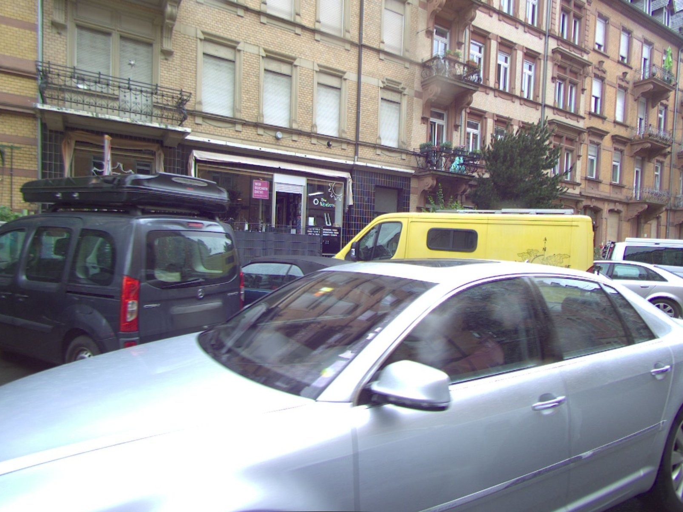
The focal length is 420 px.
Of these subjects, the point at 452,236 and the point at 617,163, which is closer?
the point at 452,236

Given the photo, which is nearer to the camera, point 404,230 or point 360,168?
point 404,230

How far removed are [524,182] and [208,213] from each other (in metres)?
14.4

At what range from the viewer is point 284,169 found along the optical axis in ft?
49.2

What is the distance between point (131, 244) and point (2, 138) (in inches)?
400

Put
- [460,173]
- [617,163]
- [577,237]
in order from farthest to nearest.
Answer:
[617,163] → [460,173] → [577,237]

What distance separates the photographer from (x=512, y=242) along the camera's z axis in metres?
6.66

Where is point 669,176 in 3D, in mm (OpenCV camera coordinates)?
(23384, -5409, 31108)

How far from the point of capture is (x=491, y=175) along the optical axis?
1665 centimetres

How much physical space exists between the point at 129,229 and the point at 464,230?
5101 mm

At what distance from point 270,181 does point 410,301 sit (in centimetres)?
1325

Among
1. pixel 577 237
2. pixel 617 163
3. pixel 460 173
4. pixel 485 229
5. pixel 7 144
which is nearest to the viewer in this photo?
pixel 577 237

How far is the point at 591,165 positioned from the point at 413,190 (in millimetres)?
14685

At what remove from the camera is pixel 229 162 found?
13850 mm

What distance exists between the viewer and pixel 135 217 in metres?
3.78

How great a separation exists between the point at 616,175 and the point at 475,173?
15.6 m

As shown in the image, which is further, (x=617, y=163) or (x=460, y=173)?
(x=617, y=163)

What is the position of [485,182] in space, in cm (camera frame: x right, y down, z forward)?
(538, -265, 1606)

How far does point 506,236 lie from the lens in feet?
22.0

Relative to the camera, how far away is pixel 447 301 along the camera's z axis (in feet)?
6.43

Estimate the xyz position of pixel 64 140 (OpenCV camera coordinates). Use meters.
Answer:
(-7.54, -3.01, 11.13)

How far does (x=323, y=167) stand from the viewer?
15807mm

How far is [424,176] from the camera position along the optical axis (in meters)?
17.7
